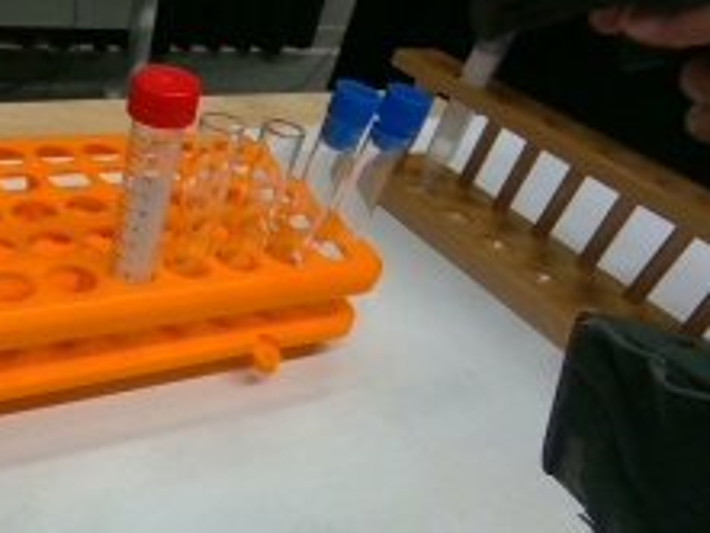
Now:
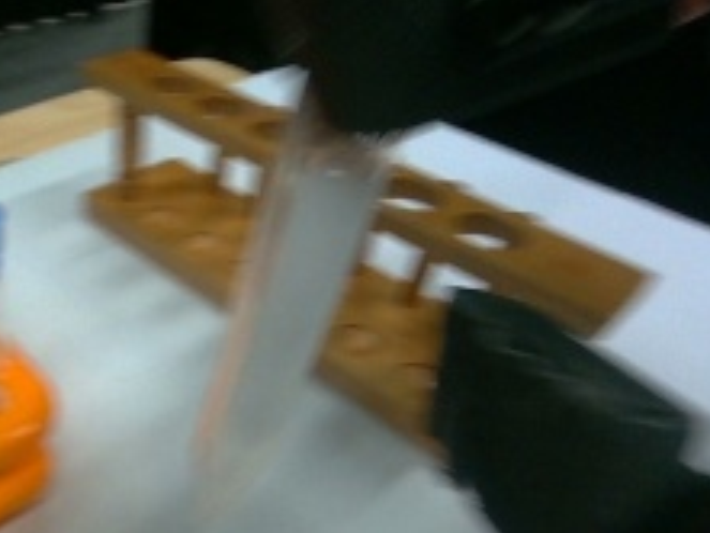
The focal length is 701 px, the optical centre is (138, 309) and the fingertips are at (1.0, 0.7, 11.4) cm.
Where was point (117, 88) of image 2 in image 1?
[417, 71]
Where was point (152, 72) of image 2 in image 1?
[446, 63]
